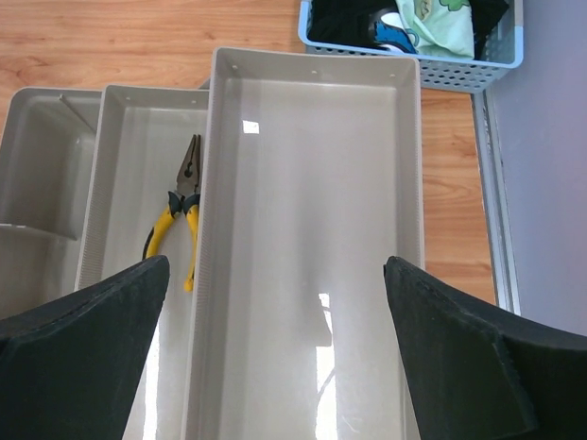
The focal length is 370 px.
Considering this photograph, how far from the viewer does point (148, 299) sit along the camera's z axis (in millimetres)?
131

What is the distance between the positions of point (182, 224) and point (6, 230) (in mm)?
211

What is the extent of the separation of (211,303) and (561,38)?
1.692 feet

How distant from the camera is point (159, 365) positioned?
34.6 cm

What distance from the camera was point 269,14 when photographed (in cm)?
57.4

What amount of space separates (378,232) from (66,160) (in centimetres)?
44.1

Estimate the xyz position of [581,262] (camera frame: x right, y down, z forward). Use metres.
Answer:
(0.335, 0.049, 0.425)

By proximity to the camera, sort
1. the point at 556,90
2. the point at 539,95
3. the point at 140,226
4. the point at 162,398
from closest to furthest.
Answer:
the point at 162,398 → the point at 140,226 → the point at 556,90 → the point at 539,95

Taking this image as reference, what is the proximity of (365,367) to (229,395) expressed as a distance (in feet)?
0.354

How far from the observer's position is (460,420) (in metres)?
0.086

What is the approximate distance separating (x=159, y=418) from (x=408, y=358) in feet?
0.993

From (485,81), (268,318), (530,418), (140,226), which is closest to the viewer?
(530,418)

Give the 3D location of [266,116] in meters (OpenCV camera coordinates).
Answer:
(-0.025, -0.093, 0.330)

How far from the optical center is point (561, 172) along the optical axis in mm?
454

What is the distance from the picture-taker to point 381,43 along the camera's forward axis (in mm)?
474

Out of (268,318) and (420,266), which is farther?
(268,318)

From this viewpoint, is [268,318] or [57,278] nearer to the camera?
[268,318]

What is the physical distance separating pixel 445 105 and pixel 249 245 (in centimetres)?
41.3

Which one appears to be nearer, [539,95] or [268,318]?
[268,318]

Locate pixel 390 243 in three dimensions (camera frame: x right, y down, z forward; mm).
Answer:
(82, 20, 311)

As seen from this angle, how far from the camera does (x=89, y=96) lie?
430 millimetres

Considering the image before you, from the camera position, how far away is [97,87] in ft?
1.768

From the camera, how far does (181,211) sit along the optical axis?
0.375 metres
